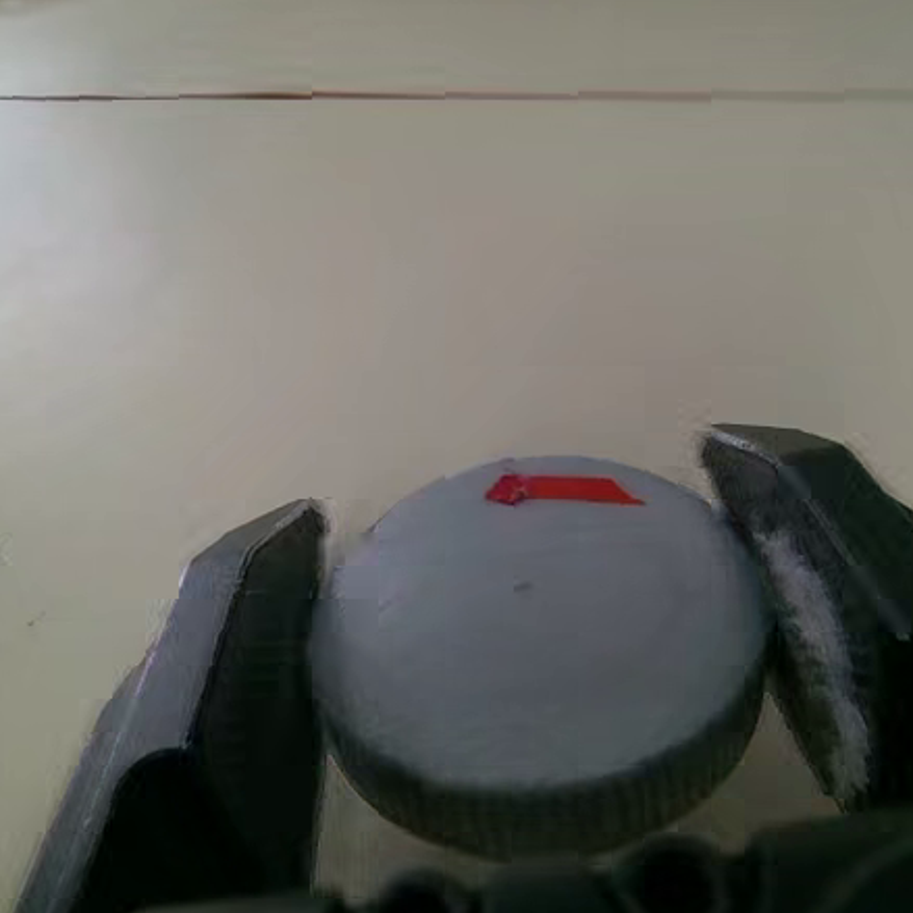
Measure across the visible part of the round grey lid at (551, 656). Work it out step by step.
Real span ≈ 4.4 cm
Edges: (313, 673), (768, 642)
Apparent span = sqrt((768 - 313)^2 + (673 - 642)^2) = 456 px
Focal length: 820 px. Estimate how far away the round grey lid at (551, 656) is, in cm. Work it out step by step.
Depth = focal length * real span / apparent span = 820 * 4.4 / 456 = 7.9 cm
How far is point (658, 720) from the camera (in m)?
0.07
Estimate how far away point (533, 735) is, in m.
0.07
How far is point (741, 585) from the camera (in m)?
0.08
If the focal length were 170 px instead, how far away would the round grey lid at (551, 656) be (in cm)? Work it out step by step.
Depth = focal length * real span / apparent span = 170 * 4.4 / 456 = 1.6 cm
